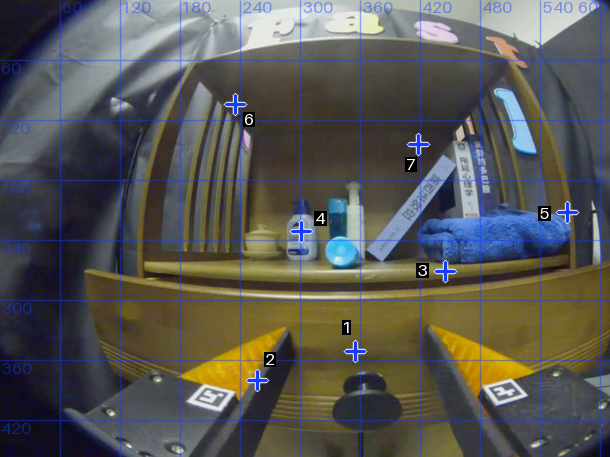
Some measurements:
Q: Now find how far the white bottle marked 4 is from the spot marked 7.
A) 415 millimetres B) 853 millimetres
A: A
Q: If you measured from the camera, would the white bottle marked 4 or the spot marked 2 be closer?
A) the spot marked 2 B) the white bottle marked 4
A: A
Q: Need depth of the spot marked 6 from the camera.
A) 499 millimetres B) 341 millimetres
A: A
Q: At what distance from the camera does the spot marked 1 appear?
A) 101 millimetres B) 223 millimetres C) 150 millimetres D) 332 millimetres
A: C
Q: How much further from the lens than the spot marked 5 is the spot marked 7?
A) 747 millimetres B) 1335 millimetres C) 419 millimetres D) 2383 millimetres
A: C
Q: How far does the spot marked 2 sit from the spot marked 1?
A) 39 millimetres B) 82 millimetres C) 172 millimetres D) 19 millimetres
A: B
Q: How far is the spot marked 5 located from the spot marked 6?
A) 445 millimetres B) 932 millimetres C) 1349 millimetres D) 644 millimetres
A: D
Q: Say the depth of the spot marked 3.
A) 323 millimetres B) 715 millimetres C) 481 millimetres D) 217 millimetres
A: D
